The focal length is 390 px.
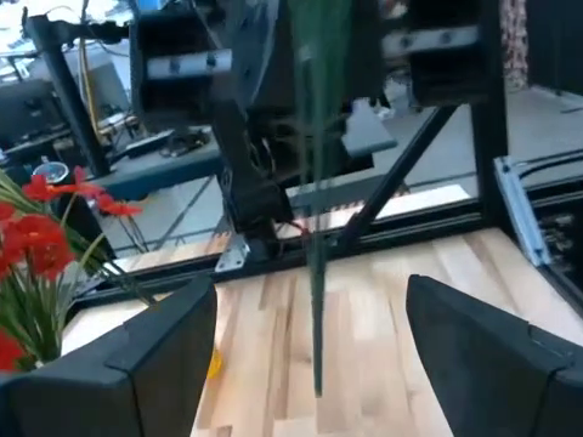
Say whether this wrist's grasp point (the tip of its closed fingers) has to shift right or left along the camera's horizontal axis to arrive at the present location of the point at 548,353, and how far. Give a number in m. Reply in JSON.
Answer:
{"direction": "right", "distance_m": 0.035}

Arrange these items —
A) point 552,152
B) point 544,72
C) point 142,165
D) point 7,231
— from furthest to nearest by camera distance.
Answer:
1. point 544,72
2. point 552,152
3. point 142,165
4. point 7,231

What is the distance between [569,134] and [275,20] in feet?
11.79

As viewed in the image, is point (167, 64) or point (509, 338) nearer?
point (509, 338)

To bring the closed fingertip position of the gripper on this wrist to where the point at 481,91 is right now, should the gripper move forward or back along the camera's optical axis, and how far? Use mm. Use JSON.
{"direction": "forward", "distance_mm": 85}

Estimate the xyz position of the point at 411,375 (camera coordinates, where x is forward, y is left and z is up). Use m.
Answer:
(0.394, -0.119, -0.157)

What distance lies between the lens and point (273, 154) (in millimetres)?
336

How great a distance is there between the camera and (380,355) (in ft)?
1.40

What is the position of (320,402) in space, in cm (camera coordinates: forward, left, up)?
(39.2, -2.8, -18.4)

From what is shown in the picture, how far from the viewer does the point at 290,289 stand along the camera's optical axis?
58.5 cm

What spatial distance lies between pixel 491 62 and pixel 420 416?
0.30 m

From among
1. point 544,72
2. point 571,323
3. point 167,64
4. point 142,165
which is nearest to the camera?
point 167,64

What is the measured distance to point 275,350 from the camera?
478 millimetres

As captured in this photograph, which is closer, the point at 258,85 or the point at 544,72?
the point at 258,85

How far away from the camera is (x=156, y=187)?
3.238 ft

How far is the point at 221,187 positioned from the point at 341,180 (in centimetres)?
42.4

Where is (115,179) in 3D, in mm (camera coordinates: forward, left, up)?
(991, 451, 101)

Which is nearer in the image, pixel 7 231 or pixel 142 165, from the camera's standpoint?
pixel 7 231

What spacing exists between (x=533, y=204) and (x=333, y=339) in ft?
1.23

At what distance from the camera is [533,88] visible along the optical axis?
4013mm

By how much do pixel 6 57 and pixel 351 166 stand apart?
503.0 cm

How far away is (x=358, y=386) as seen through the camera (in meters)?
0.40

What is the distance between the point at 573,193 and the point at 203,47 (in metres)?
0.60

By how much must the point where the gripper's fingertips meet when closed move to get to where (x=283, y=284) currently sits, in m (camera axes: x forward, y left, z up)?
(0.490, 0.019, -0.081)

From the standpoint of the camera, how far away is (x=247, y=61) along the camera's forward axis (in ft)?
0.59

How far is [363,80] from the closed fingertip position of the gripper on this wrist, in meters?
0.11

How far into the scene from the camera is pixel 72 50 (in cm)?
93.9
